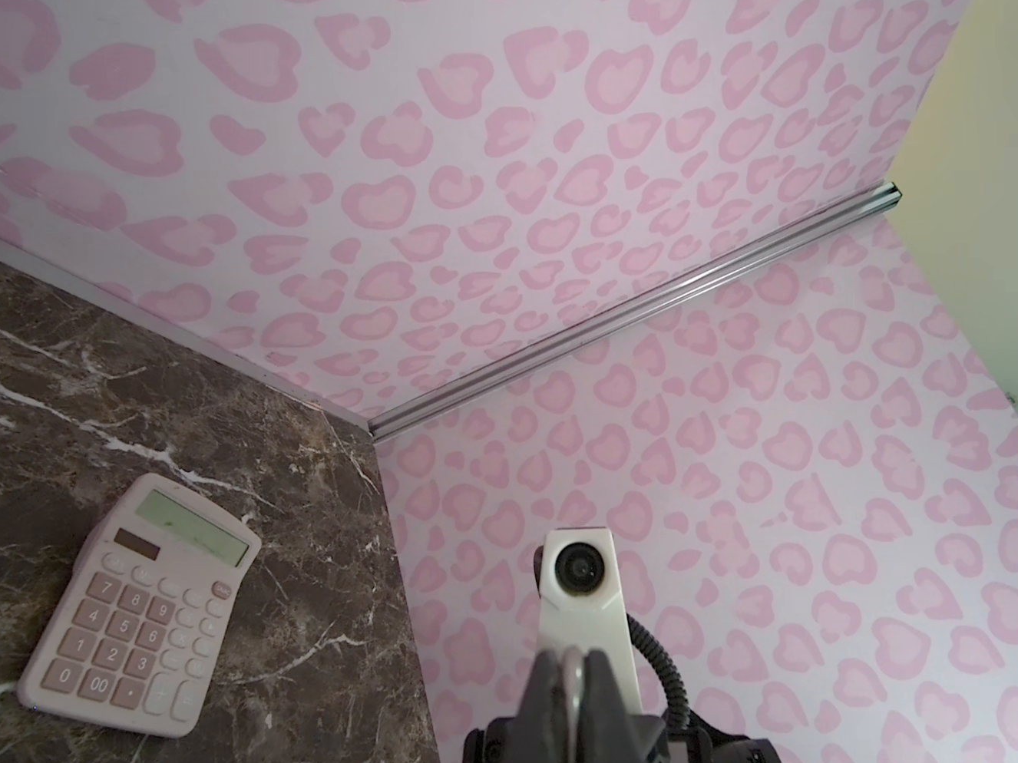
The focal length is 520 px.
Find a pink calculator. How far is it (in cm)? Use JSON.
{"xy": [123, 658], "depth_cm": 34.3}
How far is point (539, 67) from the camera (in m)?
0.47
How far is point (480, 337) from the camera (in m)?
0.81
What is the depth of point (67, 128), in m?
0.36
